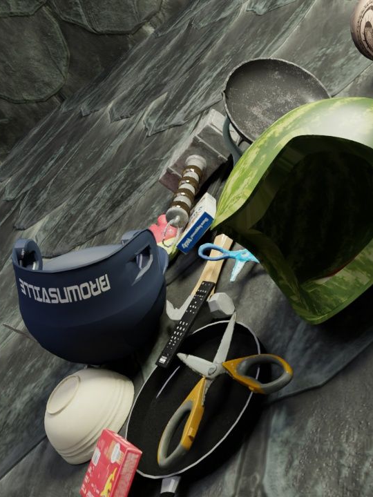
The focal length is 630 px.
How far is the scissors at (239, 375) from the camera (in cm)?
76.5
